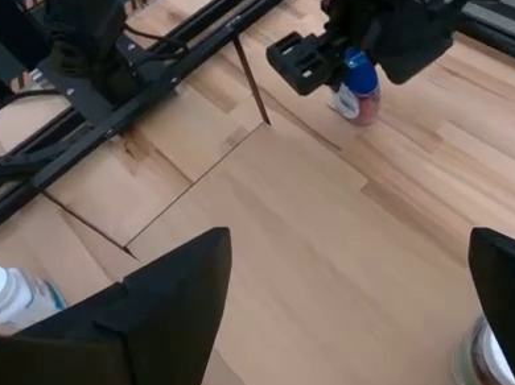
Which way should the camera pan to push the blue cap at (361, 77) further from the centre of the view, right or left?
left
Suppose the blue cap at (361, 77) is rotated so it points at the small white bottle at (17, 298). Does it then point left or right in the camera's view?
left
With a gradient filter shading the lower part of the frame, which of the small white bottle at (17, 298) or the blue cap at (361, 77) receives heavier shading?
the small white bottle
